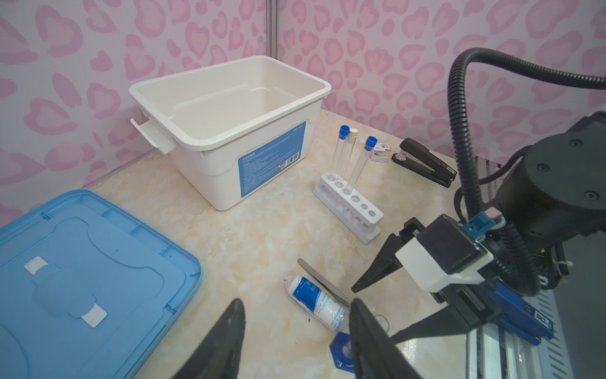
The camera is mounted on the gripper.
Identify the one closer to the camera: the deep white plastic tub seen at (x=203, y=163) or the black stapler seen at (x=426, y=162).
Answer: deep white plastic tub
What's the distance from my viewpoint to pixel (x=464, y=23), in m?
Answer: 0.514
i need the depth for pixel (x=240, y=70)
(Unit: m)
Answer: 0.514
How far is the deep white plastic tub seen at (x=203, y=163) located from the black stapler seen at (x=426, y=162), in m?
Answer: 0.521
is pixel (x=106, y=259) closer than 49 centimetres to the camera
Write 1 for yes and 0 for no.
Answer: 1
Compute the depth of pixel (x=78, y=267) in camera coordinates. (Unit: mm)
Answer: 326
